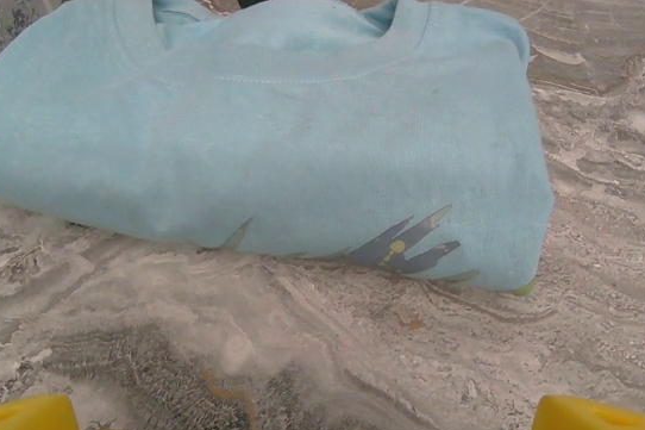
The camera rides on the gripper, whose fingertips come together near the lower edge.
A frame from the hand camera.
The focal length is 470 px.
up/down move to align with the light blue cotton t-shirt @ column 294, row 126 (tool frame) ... up 3.6 centimeters
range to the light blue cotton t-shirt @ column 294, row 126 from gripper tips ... 12.1 centimeters
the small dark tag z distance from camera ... 23.7 centimeters
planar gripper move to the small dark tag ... left 2.6 centimeters; up 8.3 centimeters
